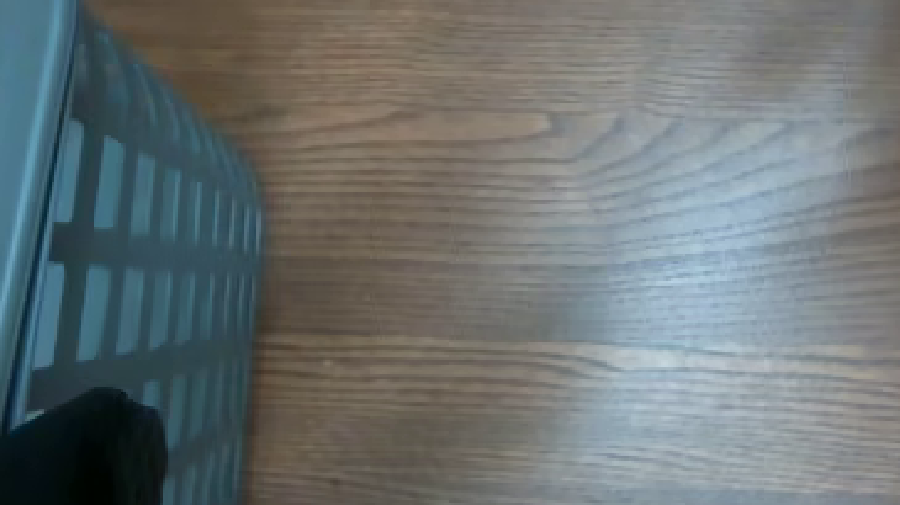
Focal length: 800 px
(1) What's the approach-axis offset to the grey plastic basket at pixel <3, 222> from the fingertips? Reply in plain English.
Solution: Projected onto the approach axis, the distance from the fingertips to the grey plastic basket at pixel <3, 222> comes to 0.059 metres.
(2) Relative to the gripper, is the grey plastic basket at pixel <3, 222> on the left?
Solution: yes
